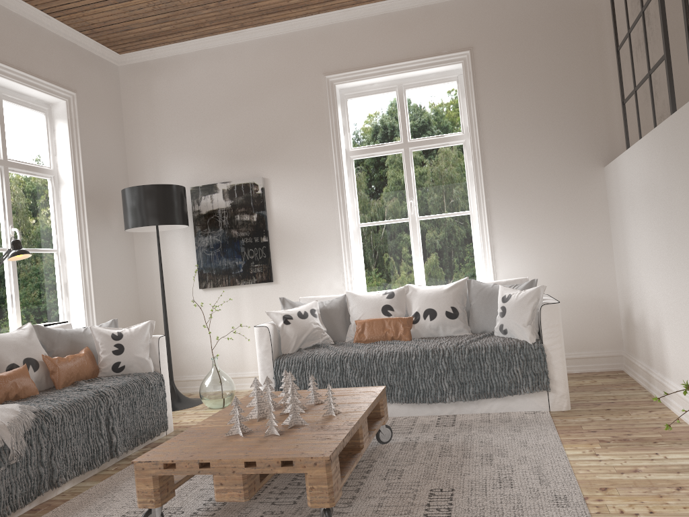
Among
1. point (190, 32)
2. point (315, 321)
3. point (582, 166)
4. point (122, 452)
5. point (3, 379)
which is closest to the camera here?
point (3, 379)

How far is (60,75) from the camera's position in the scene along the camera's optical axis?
470 centimetres

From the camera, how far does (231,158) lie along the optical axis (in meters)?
5.23

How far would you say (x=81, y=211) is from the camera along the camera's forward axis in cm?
480

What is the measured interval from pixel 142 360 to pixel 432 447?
190 centimetres

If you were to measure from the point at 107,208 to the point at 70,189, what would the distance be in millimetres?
402

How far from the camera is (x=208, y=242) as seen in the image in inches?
206

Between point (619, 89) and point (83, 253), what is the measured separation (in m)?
4.36

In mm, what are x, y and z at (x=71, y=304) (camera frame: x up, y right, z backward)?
(-369, -2183, -4774)

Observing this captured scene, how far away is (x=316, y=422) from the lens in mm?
2572

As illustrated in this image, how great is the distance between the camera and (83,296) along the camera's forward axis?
4.76 metres

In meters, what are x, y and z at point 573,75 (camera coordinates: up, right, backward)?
(1.40, 1.76, -4.57)

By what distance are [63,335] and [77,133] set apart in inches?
75.7

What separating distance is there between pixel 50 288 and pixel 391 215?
2.80 meters

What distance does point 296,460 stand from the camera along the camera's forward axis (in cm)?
210

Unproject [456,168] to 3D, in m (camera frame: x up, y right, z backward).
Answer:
(0.75, 0.94, -4.98)

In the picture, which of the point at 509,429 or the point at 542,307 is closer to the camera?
the point at 509,429

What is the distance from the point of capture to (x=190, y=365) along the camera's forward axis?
17.5ft

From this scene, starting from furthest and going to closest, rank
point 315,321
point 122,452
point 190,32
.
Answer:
point 190,32 → point 315,321 → point 122,452

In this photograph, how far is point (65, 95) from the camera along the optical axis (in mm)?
4772

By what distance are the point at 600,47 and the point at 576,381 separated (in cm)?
251

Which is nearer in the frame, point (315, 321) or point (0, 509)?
point (0, 509)

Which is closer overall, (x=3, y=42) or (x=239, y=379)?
(x=3, y=42)
